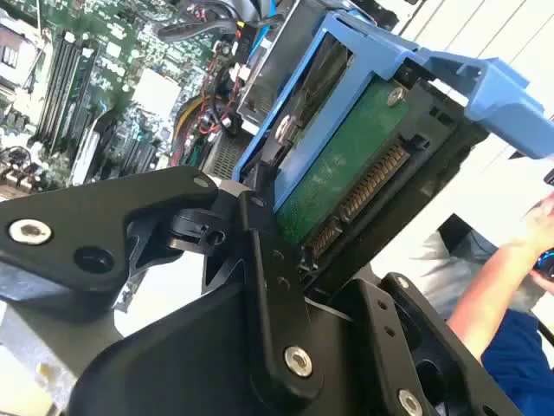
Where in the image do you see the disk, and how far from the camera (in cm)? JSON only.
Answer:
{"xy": [333, 173], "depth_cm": 11.3}

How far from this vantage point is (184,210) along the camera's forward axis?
3.99 inches

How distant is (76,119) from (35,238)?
1.367 feet

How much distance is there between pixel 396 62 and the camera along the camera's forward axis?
100mm

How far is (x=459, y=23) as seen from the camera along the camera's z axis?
384 millimetres

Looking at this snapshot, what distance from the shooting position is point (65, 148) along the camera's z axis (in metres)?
0.430

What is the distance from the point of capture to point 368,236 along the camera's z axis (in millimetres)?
102

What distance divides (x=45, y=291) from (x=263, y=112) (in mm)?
247

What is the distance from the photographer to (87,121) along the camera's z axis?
1.368ft

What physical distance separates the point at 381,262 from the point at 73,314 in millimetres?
552

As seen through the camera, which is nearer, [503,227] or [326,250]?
[326,250]

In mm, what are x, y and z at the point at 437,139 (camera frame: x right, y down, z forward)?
(41, -17, 86)

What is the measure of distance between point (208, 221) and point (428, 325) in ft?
0.244

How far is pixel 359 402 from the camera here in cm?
7.4

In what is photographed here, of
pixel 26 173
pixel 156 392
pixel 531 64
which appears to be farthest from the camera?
pixel 26 173

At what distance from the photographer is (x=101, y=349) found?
0.207 feet

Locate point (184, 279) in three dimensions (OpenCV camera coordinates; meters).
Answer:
(-0.151, 0.121, 0.571)

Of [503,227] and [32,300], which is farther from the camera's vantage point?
[503,227]
